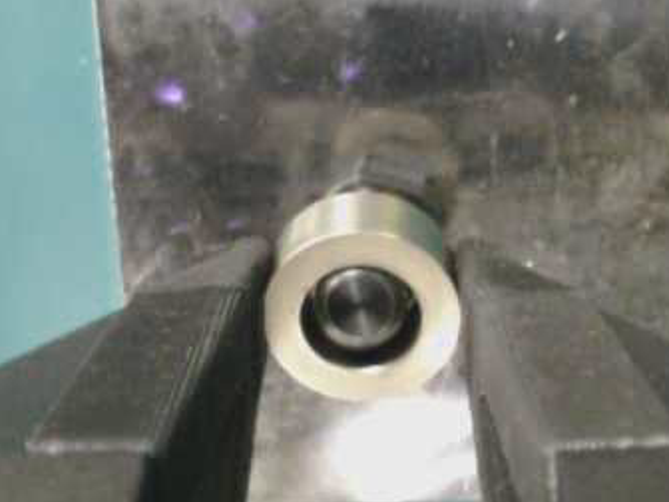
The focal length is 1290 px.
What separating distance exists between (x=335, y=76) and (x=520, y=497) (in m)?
0.105

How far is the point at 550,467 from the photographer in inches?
3.83

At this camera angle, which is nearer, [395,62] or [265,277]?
[265,277]

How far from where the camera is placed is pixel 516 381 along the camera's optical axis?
0.111 meters

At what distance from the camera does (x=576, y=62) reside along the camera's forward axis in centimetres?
20.5

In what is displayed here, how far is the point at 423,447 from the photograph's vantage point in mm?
221

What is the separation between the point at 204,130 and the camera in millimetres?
211

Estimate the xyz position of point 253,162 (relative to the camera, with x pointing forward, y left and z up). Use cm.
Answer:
(21.2, 1.3, 1.4)

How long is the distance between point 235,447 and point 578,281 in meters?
0.095

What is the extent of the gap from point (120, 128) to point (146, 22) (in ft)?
0.058

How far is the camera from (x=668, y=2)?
0.202 meters

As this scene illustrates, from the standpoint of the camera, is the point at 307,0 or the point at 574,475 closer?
the point at 574,475

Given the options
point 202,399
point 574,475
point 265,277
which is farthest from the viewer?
point 265,277

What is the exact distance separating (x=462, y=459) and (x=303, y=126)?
0.063m

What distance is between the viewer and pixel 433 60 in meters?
0.206

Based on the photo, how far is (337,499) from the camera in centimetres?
22.5

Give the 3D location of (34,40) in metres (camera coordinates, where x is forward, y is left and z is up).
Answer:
(0.236, 0.054, 0.038)

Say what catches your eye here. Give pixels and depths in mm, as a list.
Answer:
- plate (578, 20): 203 mm
